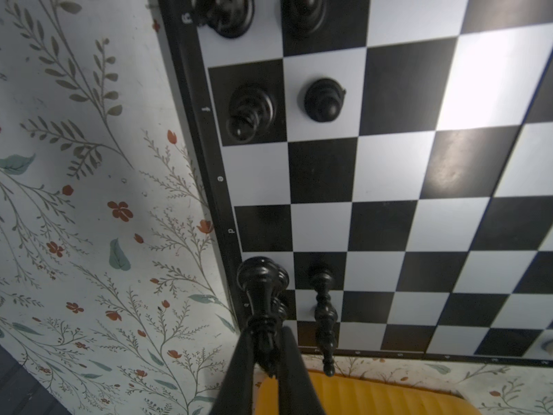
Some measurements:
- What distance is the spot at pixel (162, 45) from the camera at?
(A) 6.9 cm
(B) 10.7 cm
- (B)
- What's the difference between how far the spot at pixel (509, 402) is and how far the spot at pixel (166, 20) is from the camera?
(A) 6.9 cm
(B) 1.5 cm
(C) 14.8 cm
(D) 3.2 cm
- (C)
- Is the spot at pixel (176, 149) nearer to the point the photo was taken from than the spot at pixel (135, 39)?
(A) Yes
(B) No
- (B)
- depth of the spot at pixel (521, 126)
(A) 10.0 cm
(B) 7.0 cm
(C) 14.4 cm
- (A)
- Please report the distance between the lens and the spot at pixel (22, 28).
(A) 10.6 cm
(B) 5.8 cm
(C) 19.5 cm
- (A)
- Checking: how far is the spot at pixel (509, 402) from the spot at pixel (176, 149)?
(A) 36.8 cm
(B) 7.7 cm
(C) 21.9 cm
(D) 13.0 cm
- (A)
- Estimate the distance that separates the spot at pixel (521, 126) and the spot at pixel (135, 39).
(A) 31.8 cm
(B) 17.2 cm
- (B)
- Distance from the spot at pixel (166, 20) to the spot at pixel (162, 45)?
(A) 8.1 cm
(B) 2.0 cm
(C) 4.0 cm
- (B)
